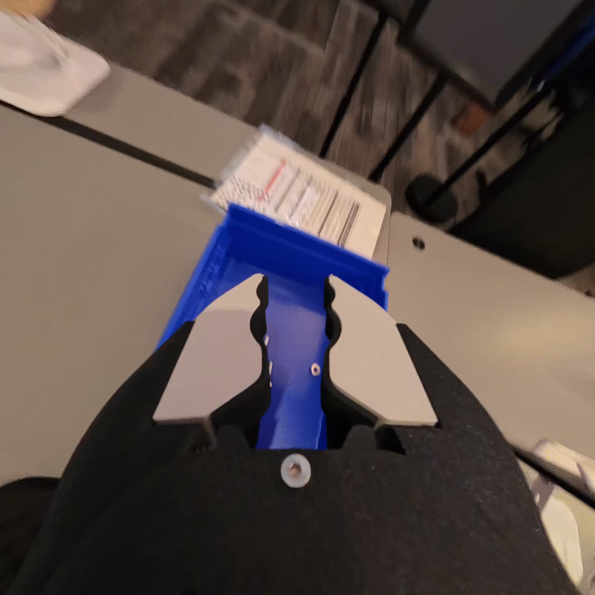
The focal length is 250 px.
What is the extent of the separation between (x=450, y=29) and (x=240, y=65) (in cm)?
180.3

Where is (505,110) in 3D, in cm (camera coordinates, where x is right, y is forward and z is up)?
(237.6, 284.7, 213.3)

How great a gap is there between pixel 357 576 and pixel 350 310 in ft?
0.24

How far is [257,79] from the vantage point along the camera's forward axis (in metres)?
1.71

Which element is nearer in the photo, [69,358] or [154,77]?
[69,358]

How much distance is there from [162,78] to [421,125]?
200.8cm

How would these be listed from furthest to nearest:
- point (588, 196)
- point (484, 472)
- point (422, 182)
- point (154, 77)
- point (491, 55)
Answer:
1. point (422, 182)
2. point (154, 77)
3. point (588, 196)
4. point (491, 55)
5. point (484, 472)

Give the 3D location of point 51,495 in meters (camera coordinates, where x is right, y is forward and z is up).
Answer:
(-0.215, 0.218, -0.173)

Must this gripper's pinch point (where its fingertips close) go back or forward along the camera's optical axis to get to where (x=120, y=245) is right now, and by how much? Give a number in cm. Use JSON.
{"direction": "forward", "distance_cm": 18.5}

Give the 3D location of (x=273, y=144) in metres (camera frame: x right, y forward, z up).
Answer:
(-0.046, 0.481, 0.294)

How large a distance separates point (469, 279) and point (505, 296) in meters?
0.11

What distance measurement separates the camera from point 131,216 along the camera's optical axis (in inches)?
13.64

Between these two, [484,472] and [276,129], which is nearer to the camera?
[484,472]

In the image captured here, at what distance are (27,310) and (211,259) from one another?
0.688 ft

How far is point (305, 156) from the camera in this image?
0.50 meters

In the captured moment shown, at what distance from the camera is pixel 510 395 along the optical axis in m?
0.48

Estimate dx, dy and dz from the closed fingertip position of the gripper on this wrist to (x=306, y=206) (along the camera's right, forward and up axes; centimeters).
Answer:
(1.6, 30.7, 15.5)

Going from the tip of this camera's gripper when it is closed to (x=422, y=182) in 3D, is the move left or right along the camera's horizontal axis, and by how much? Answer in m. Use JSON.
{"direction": "right", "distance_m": 0.861}

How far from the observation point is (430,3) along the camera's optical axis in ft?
1.43

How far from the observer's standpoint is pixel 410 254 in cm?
53.7

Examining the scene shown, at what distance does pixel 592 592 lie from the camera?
0.35 meters

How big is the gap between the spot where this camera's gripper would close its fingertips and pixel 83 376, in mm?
277

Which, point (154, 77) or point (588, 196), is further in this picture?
point (154, 77)

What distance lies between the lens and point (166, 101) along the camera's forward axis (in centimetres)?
43.8

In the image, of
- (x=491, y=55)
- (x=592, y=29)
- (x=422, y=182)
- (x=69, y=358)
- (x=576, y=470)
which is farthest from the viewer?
(x=592, y=29)

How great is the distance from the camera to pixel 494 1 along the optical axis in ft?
1.33

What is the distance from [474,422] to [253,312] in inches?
2.98
